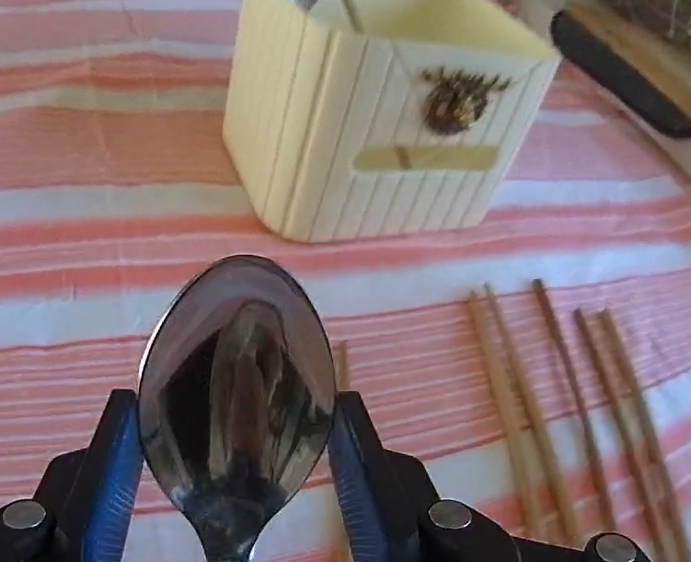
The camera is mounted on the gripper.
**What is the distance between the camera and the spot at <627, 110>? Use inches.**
Roughly 23.7 in

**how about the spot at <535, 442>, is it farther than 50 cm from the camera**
Nope

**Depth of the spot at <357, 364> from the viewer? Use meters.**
Roughly 0.267 m

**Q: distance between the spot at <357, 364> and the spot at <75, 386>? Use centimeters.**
Roughly 12.8 cm

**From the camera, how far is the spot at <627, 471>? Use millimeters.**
Roughly 267 mm

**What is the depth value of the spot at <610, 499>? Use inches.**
Roughly 9.7 in

